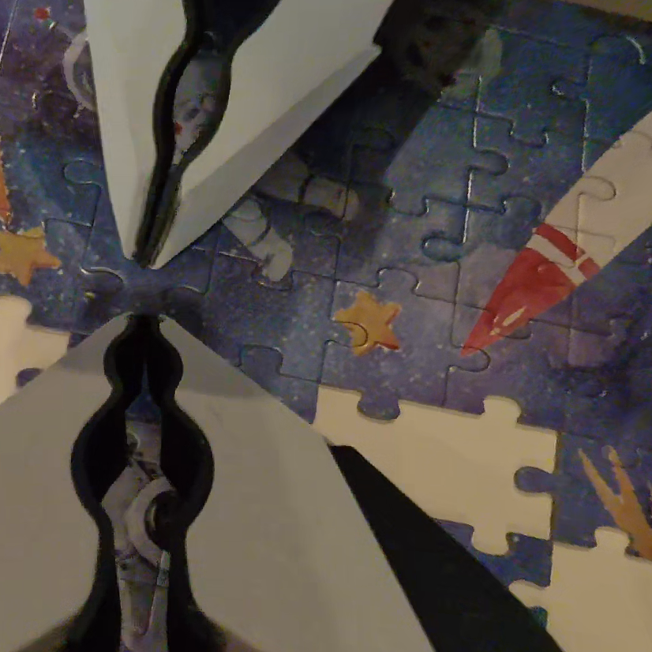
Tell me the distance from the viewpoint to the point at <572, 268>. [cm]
19.2 centimeters.
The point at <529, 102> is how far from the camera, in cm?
20.3 centimeters.
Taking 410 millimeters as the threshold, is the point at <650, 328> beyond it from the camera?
Nope.
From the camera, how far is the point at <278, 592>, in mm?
73 millimeters.
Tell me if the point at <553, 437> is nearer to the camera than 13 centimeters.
Nope.
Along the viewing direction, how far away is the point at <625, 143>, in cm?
20.9 centimeters.
